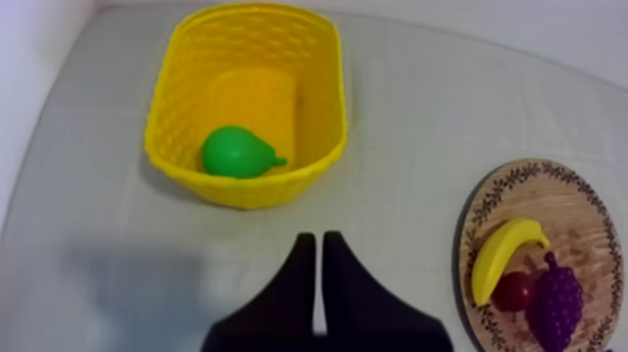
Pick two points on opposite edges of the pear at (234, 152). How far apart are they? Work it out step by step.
Real span ≈ 8.9 cm
Endpoints: (201, 152), (276, 152)
Span in the image = 276 - 201 = 75 px
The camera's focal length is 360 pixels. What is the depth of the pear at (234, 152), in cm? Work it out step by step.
Distance = focal length · real span / span in the image = 360 · 8.9 / 75 = 42.7 cm
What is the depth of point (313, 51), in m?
0.41
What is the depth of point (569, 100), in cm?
54.1
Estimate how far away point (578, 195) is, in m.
0.46
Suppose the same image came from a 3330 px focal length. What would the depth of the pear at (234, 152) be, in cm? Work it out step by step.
Distance = focal length · real span / span in the image = 3330 · 8.9 / 75 = 395.2 cm
